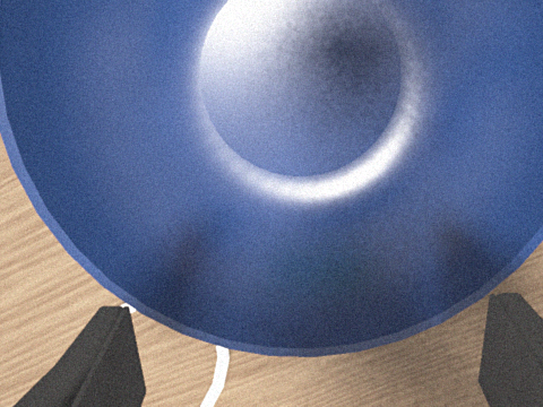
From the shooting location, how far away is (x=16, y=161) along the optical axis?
5.05 inches

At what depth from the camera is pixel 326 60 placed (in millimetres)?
153

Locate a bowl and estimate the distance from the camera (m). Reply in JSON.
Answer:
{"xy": [300, 153], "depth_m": 0.163}

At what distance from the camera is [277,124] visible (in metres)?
0.16

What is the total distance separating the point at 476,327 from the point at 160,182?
0.419ft

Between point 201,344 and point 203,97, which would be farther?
point 201,344

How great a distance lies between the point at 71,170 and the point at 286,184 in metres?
0.07

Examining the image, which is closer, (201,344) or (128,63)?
(128,63)

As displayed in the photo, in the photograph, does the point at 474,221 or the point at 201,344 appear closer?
the point at 474,221

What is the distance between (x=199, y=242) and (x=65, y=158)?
0.04 m

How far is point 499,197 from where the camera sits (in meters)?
0.14

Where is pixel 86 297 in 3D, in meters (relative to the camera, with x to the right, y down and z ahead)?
(-0.067, 0.034, 0.190)

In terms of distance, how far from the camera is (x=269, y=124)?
161 mm

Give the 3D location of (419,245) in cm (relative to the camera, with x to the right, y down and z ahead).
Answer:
(4.5, 1.3, 15.4)

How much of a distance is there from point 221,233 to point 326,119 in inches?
1.93

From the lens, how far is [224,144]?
0.16 meters

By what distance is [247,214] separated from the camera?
166 millimetres

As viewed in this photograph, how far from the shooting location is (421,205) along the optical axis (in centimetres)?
15.7
